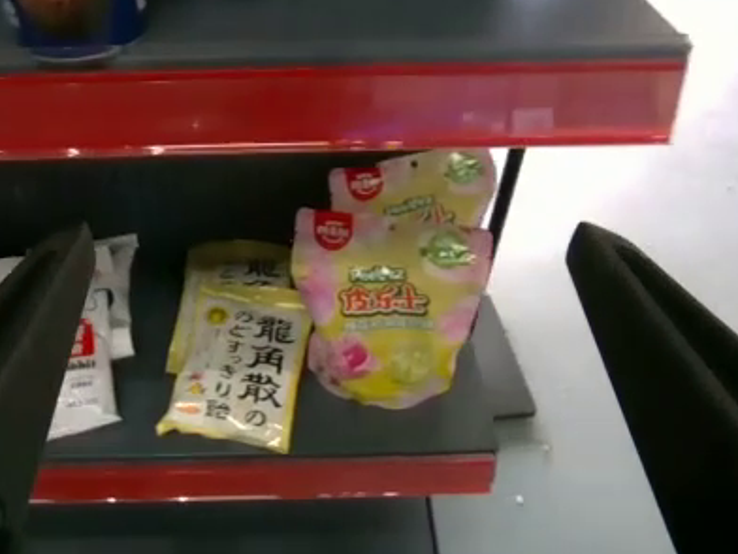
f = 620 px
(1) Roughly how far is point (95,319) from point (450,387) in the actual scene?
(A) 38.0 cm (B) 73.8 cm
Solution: (A) 38.0 cm
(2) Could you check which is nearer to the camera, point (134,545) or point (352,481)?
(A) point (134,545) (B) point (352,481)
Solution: (B) point (352,481)
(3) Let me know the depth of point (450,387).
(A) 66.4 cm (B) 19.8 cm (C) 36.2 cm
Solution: (A) 66.4 cm
